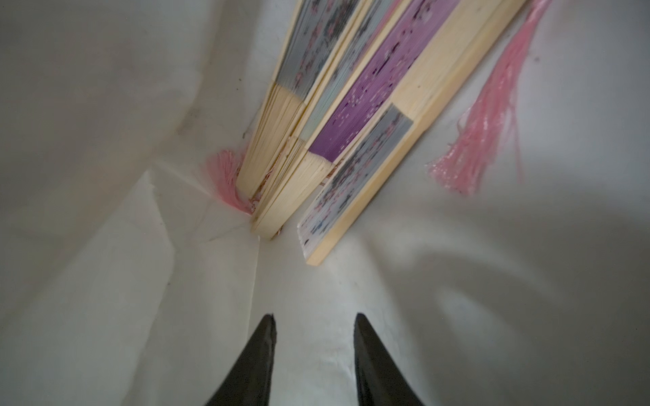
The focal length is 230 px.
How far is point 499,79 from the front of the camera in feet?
0.299

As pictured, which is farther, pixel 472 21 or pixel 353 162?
pixel 353 162

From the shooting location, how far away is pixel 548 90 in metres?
0.078

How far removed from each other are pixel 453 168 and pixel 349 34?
9.2 centimetres

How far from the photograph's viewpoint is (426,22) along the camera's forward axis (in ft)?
0.336

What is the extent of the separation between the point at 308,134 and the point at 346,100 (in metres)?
0.039

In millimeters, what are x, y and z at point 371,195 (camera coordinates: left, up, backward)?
(-34, 3, -143)

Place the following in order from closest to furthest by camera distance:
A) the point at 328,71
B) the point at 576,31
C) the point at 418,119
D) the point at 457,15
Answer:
1. the point at 576,31
2. the point at 457,15
3. the point at 418,119
4. the point at 328,71

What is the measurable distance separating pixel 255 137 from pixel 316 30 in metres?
0.100

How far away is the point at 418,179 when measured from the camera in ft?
0.391

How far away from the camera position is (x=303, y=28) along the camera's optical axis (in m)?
0.150

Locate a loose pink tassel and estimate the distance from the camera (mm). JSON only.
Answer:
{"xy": [481, 116], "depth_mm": 95}

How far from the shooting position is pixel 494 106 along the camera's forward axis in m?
0.092

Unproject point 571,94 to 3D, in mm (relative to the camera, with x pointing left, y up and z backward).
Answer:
(-81, 31, -73)

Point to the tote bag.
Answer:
(105, 246)

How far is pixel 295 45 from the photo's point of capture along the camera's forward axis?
0.518ft

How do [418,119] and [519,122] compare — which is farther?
[418,119]

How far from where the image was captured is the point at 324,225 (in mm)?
163
